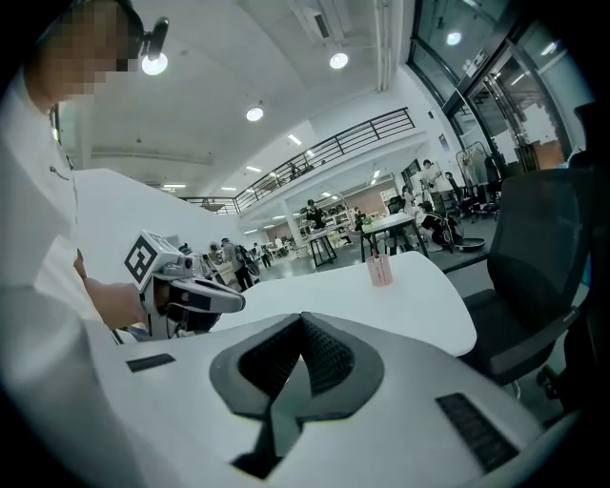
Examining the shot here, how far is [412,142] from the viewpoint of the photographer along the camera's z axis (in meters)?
3.207

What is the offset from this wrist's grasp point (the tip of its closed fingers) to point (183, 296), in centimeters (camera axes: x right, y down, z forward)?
(-15.0, 2.0, 4.6)

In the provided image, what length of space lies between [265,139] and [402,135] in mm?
5005

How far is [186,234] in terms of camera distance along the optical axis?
2.767 meters

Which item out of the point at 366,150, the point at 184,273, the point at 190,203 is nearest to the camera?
the point at 184,273

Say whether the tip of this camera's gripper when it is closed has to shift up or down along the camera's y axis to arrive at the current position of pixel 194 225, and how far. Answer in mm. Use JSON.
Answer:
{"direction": "up", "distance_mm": 447}

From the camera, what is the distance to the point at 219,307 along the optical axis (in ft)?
0.555

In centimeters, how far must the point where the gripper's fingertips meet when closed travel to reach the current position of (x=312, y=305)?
49.8

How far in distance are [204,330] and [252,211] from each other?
6.211 meters

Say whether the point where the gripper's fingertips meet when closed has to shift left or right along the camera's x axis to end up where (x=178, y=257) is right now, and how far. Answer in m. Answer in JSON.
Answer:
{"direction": "left", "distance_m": 0.188}

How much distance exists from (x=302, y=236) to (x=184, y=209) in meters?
4.002

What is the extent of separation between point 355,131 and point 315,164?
1878mm

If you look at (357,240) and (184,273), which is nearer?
(184,273)

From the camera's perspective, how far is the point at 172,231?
2474mm

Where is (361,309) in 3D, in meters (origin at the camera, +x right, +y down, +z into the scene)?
(0.188, 0.215, 0.414)

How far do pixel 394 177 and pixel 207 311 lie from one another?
24.152 ft

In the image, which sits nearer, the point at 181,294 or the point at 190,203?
the point at 181,294

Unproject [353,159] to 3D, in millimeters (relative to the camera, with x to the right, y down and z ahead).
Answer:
(1634, -2630, 4135)

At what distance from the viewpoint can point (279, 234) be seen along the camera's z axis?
251.74 inches

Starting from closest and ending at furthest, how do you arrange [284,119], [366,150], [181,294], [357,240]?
1. [181,294]
2. [357,240]
3. [366,150]
4. [284,119]

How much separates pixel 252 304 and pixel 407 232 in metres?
1.894

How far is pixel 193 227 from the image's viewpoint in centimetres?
301.8

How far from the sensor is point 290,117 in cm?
433.1

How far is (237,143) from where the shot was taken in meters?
5.008

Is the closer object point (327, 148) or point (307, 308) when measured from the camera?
point (307, 308)

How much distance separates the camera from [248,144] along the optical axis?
204.14 inches

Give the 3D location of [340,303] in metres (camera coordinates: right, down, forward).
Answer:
(0.140, 0.226, 0.492)
